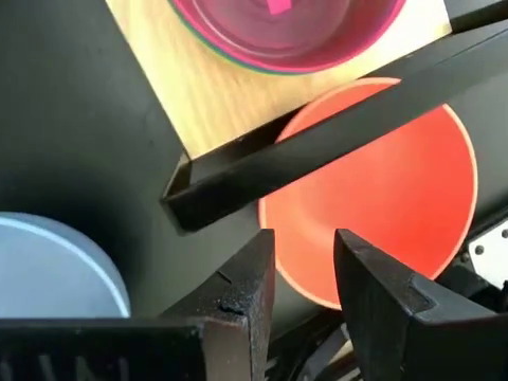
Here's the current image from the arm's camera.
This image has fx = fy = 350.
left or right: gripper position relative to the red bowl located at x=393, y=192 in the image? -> Left
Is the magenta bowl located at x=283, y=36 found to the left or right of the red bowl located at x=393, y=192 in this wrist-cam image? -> Left
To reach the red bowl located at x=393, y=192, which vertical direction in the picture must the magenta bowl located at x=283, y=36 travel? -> Down
